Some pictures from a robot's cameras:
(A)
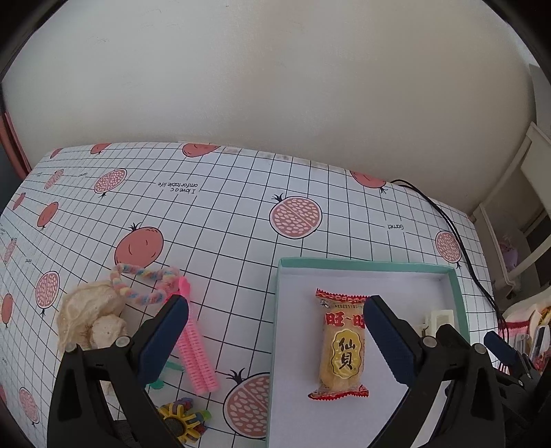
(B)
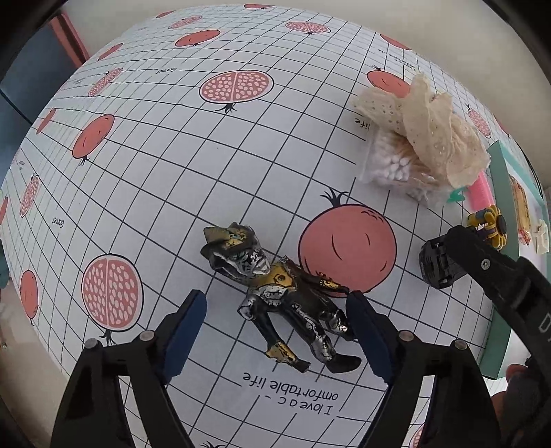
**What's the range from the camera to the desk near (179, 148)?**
Approx. 14.3 centimetres.

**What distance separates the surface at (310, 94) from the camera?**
Approx. 16.1 centimetres.

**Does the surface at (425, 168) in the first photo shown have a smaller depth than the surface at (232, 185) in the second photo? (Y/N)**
N.

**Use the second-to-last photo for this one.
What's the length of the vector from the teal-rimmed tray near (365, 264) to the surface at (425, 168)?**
Approx. 35.2 centimetres.

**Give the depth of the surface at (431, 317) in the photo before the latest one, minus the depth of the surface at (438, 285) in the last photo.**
6.0 centimetres.

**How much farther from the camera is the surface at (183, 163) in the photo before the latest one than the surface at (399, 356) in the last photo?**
23.1 centimetres.

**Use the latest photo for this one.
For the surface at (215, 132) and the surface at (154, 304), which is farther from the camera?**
The surface at (215, 132).

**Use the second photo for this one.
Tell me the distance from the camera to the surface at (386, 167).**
Approx. 12.9 centimetres.

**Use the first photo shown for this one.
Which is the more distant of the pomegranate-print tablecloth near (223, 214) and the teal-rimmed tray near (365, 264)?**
The pomegranate-print tablecloth.

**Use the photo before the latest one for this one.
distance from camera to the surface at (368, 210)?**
Approx. 27.5 centimetres.

